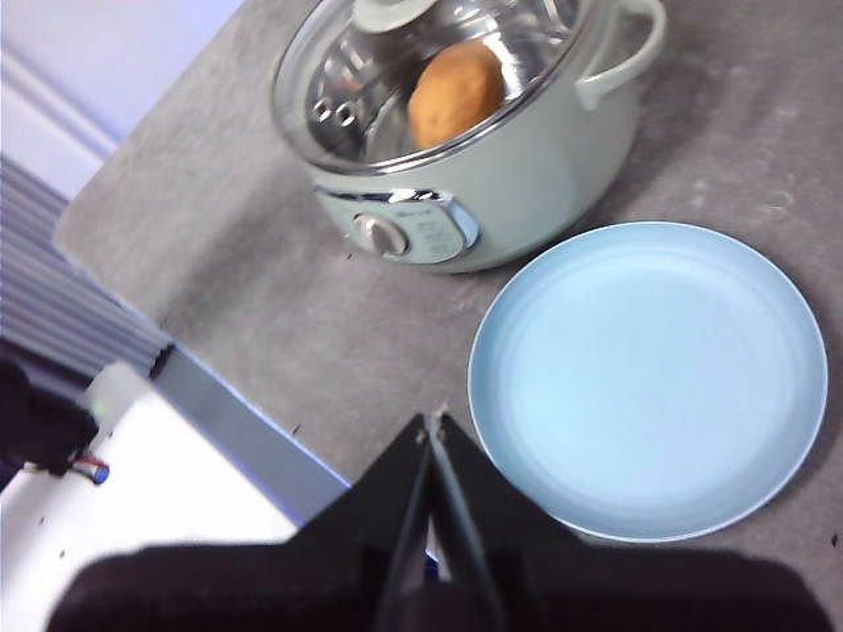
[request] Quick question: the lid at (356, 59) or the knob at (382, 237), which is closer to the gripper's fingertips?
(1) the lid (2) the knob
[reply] 2
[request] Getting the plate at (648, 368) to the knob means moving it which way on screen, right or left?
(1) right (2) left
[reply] 2
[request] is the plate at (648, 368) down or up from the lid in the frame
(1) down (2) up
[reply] 1
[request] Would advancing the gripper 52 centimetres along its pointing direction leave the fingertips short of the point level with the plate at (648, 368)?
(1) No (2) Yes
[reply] 1
